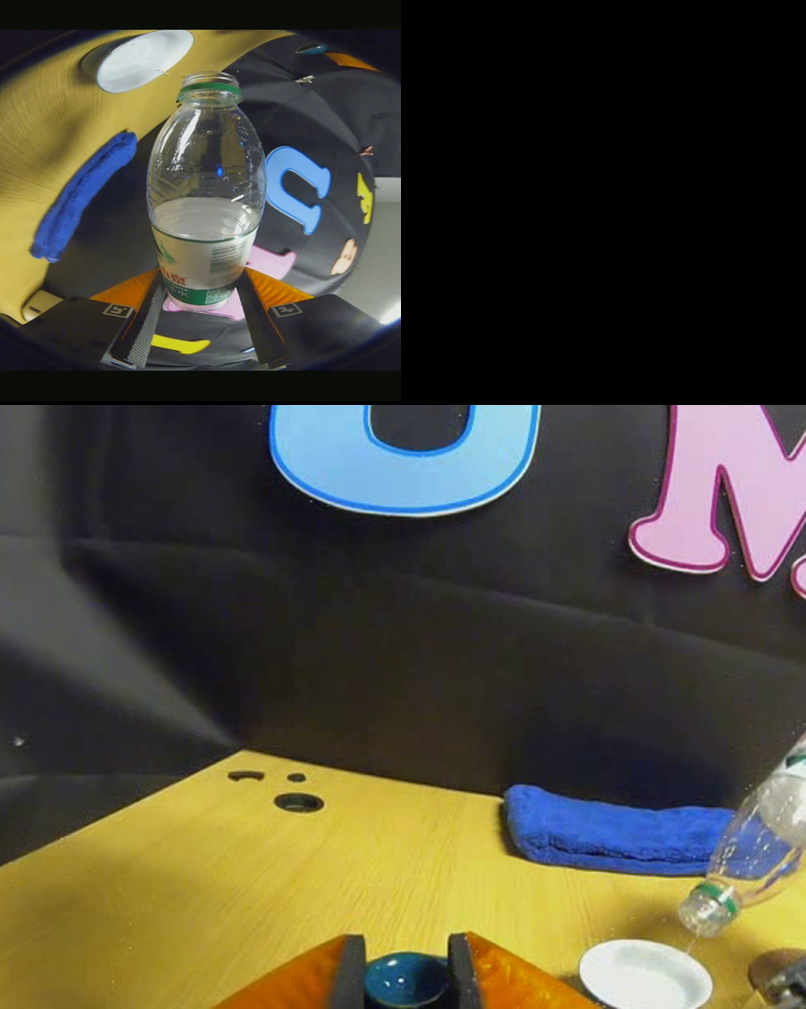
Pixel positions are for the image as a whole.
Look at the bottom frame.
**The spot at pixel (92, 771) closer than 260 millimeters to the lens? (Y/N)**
N

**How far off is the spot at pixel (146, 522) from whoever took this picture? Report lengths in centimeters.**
The camera is 50.6 centimeters from the spot at pixel (146, 522).

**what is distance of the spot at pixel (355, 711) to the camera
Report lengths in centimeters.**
Around 59.5 centimeters.

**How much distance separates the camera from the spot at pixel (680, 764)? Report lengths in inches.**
It's 20.9 inches away.

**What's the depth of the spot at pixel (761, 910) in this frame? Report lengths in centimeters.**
34.6 centimeters or so.

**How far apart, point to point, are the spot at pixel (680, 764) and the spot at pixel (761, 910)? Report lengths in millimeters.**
They're about 228 millimeters apart.

